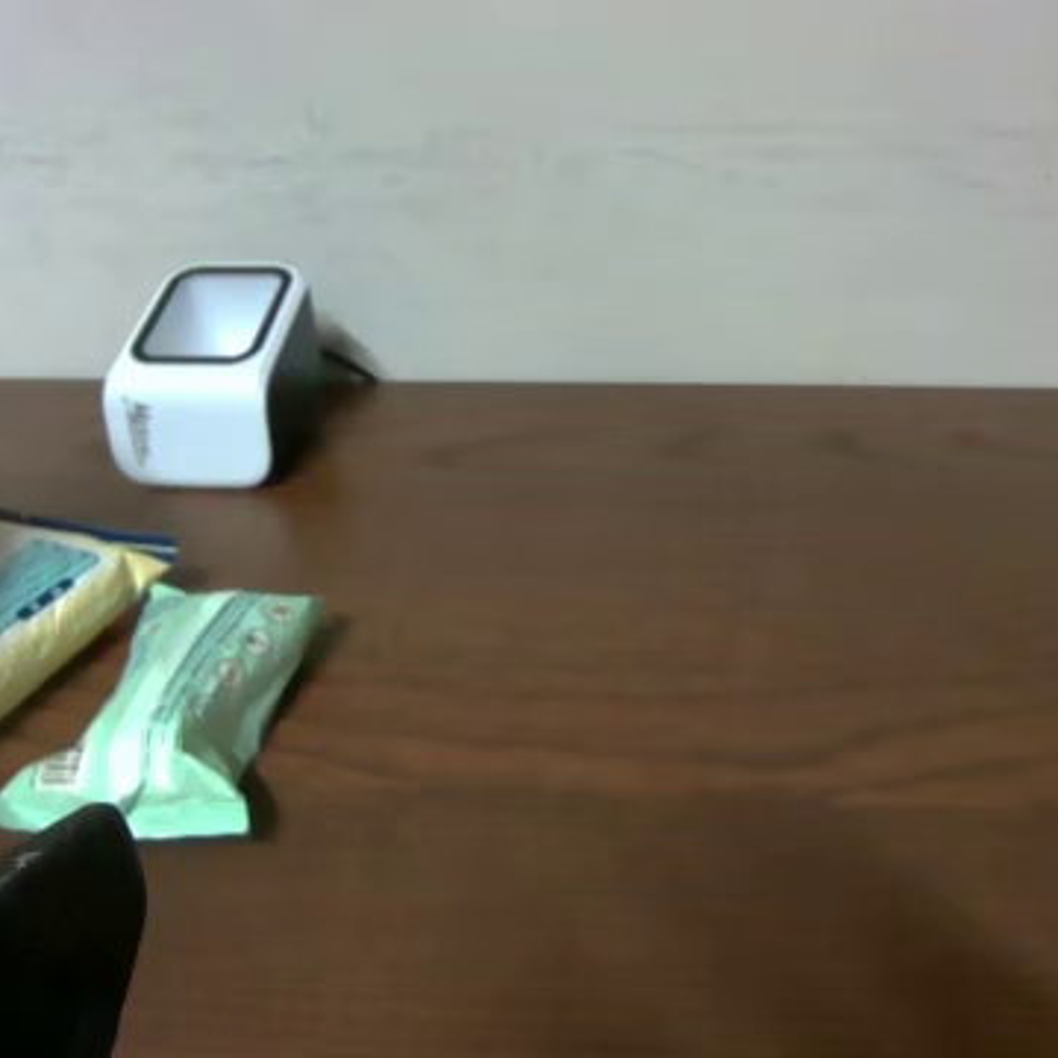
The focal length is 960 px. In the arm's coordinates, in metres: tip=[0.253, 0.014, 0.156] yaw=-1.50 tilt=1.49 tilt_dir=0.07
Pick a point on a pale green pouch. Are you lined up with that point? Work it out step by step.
Pale green pouch: pixel (168, 747)
Where the gripper would land if lowered straight down: below the image
Offset right in the image ≈ -0.132 m
Offset up in the image ≈ 0.150 m
Image right, in the arm's axes = (cos(yaw), sin(yaw)) = (cos(-1.50), sin(-1.50)) = (0.071, -0.997)
Image up, in the arm's axes = (-sin(yaw), cos(yaw)) = (0.997, 0.071)
Move = offset right × image right + offset up × image up = -0.132 × (0.071, -0.997) + 0.150 × (0.997, 0.071) = (0.140, 0.142) m
Target = tip + move = (0.253, 0.014) + (0.140, 0.142) = (0.393, 0.156) m
Length of the move = √(0.140² + 0.142²) = 0.199 m
Lined up (within 0.02 m)? 0.199 ≥ 0.02, so no
